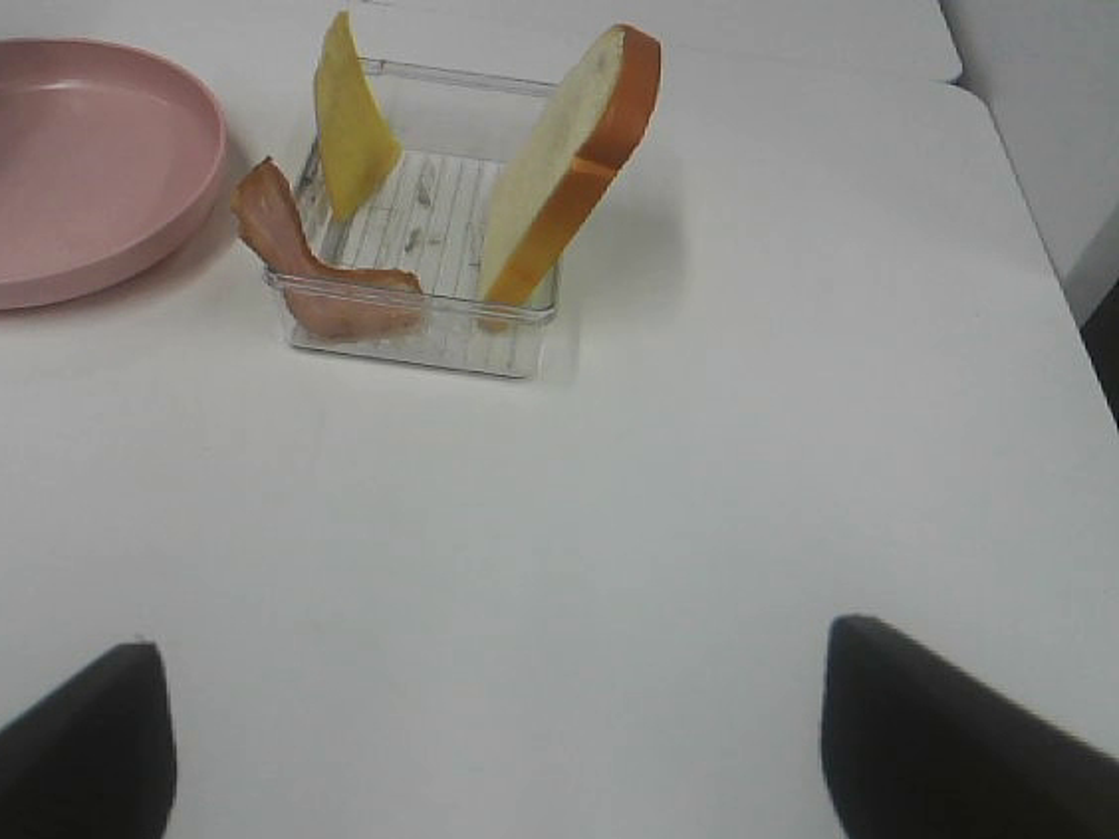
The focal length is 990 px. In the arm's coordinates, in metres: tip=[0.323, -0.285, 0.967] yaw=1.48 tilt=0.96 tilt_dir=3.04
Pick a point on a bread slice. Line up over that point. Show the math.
Bread slice: at (592, 123)
Going straight down, the gripper lands: below the image
Offset right in the image: about 0.053 m
Offset up in the image: about 0.302 m
Image right, in the arm's axes = (cos(yaw), sin(yaw)) = (cos(1.48), sin(1.48)) = (0.091, 0.996)
Image up, in the arm's axes = (-sin(yaw), cos(yaw)) = (-0.996, 0.091)
Move = offset right * image right + offset up * image up = 0.053 * (0.091, 0.996) + 0.302 * (-0.996, 0.091) = (-0.296, 0.080) m
New position = tip + move = (0.323, -0.285) + (-0.296, 0.080) = (0.027, -0.205) m
Distance to move = sqrt((-0.296)^2 + 0.080^2) = 0.307 m
Already lined up (within 0.02 m)? 0.307 >= 0.02, so no
